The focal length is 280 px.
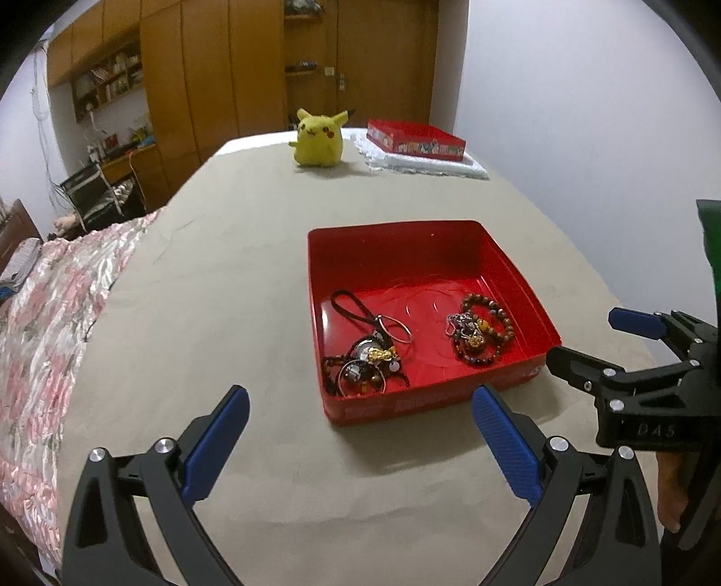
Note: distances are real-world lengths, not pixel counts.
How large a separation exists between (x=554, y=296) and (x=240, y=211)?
0.599 meters

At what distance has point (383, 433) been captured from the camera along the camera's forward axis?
0.237 m

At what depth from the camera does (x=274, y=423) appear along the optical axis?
23.7cm

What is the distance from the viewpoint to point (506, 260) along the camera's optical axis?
1.073 feet

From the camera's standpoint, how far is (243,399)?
101 millimetres

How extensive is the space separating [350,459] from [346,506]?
4.5cm

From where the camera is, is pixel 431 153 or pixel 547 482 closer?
pixel 547 482

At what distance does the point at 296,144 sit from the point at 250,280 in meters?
0.439

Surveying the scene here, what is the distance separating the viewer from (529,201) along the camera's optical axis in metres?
0.635

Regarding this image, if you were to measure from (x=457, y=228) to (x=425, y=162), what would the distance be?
38.1cm

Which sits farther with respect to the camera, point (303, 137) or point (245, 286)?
point (303, 137)

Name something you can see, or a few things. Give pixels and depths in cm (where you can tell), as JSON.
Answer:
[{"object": "gold charm", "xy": [370, 352], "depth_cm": 28.4}, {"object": "floral bedspread", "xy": [49, 316]}, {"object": "red tin tray", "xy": [406, 239], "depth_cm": 38.1}, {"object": "white cloth", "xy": [424, 164], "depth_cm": 66.5}, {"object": "silver chain", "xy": [453, 322]}, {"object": "yellow Pikachu plush", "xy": [318, 139], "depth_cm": 59.8}]

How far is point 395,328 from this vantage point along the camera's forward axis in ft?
1.065

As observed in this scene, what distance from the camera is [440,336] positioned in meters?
0.317

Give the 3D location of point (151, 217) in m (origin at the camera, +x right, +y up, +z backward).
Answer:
(-1.134, 0.426, -1.154)

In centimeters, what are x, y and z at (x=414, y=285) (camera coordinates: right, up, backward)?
(7.4, 1.0, -37.4)

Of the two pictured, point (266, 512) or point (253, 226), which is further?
point (253, 226)

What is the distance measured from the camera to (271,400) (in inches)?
10.01
